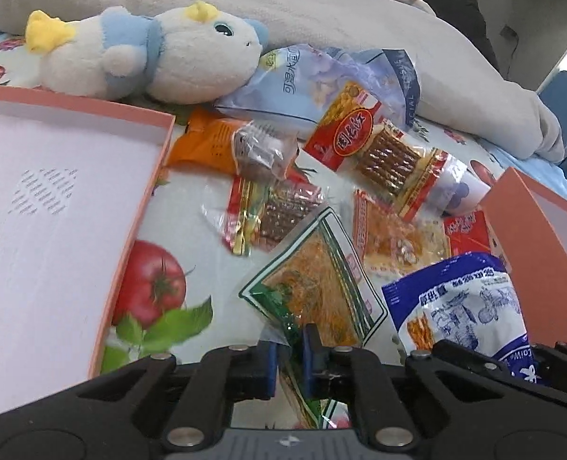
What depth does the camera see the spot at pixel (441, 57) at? 64.8 cm.
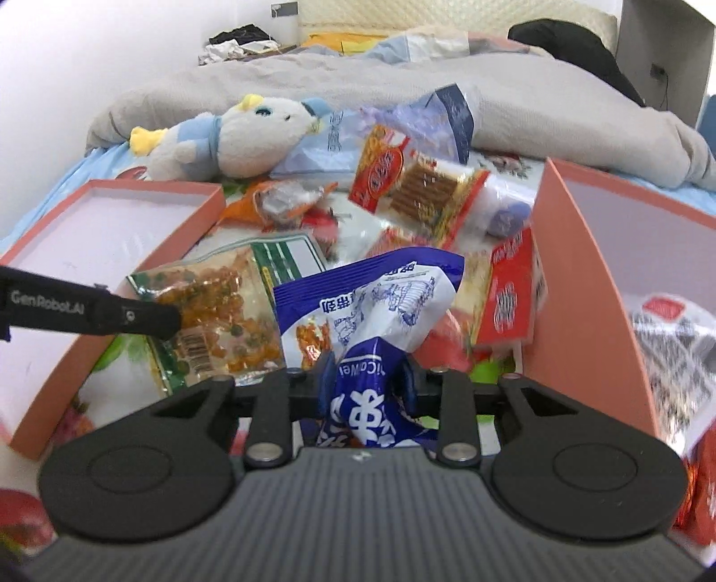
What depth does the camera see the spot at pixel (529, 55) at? 62.4 cm.
